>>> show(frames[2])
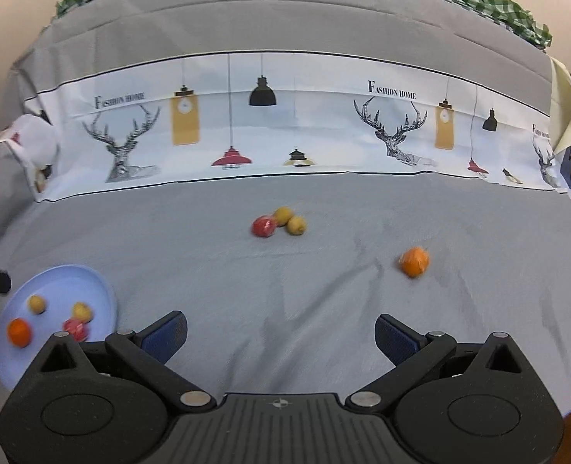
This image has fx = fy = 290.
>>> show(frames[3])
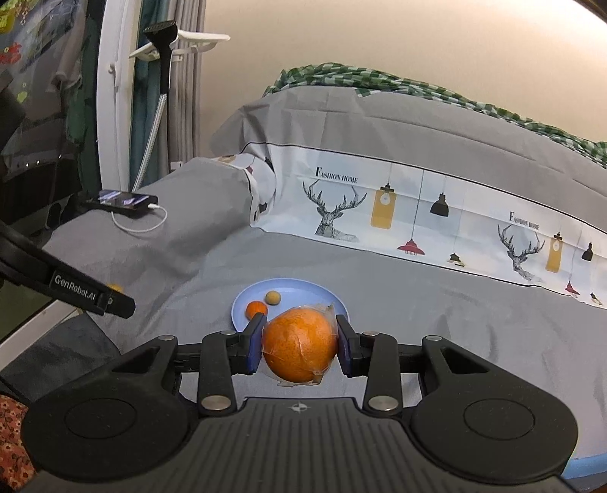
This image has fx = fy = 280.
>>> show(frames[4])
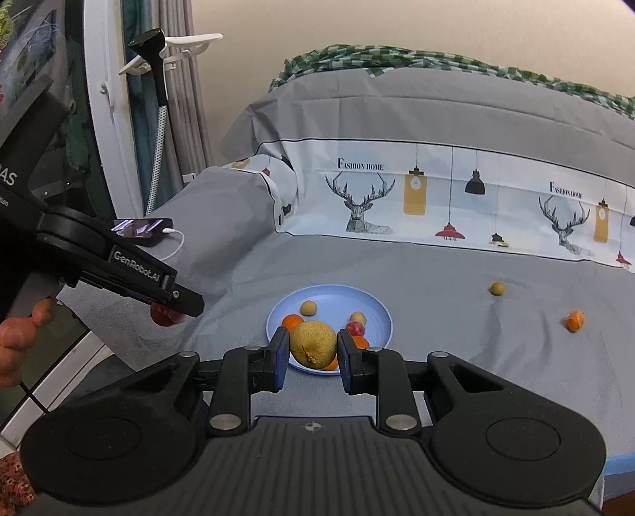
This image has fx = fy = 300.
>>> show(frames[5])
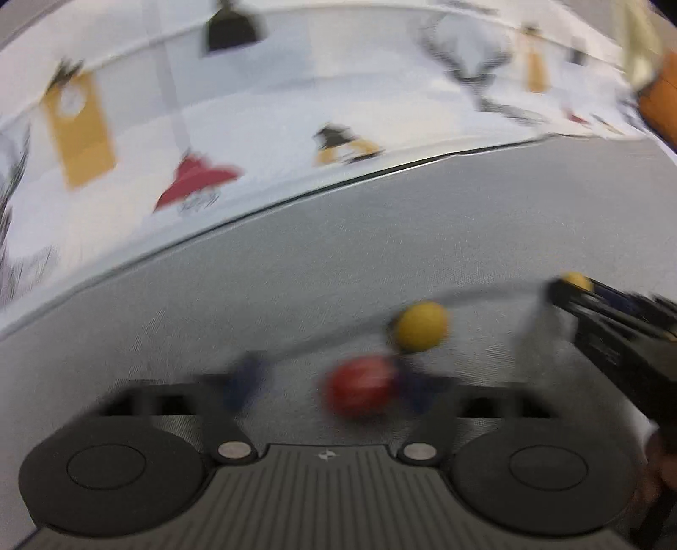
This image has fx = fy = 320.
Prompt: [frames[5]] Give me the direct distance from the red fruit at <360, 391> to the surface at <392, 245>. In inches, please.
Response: 4.0

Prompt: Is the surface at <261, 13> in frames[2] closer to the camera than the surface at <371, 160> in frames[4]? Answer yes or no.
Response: Yes

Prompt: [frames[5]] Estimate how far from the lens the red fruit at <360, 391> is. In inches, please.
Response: 5.2

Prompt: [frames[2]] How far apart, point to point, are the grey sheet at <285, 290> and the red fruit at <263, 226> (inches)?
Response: 4.1

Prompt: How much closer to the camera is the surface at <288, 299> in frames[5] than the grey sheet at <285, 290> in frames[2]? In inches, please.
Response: 6.3

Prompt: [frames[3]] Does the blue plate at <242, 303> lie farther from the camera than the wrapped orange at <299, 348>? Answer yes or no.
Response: Yes

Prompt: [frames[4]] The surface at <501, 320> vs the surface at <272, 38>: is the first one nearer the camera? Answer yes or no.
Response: Yes

